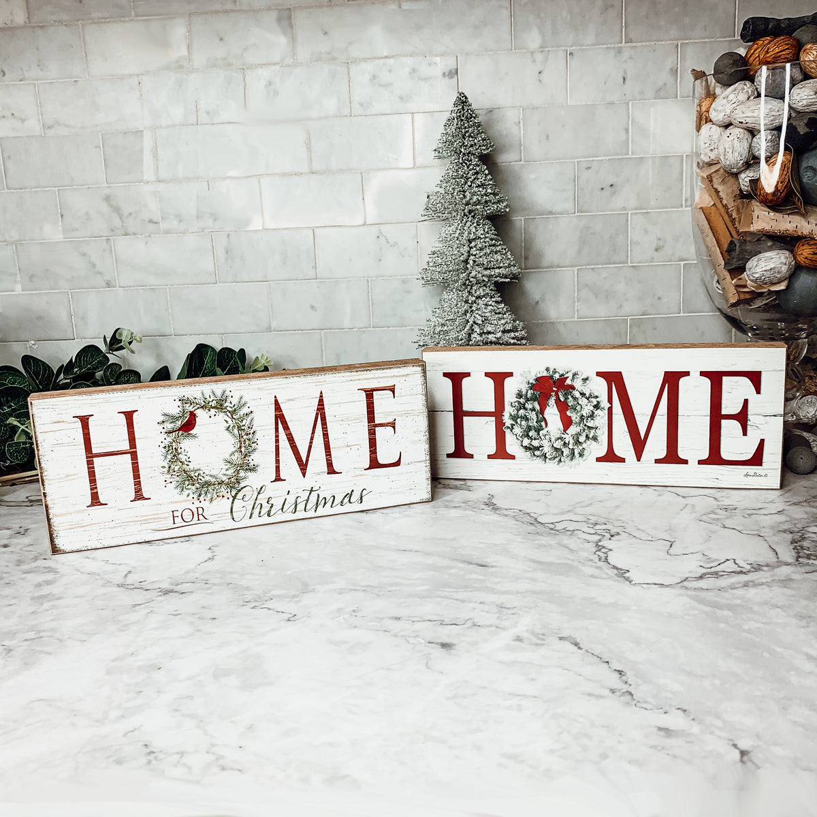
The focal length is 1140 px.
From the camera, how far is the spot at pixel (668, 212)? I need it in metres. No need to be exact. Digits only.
1.6
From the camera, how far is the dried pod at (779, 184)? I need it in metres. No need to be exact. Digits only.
1.3
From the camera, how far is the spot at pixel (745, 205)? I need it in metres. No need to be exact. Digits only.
1.4
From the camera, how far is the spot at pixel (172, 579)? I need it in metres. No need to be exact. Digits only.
1.2
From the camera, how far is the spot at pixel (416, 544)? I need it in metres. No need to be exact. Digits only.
1.3
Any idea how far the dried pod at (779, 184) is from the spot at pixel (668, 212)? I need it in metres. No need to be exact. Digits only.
0.3
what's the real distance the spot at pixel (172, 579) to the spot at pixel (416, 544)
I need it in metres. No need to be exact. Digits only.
0.3
